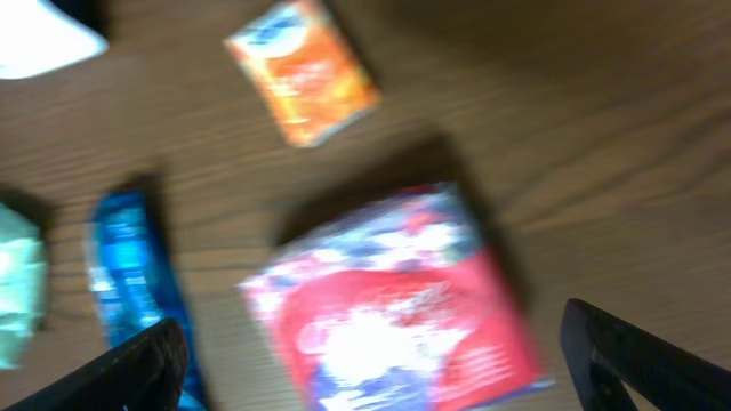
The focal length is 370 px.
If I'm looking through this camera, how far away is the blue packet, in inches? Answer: Roughly 9.5 inches.
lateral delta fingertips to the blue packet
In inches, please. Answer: Left 6.0 inches.
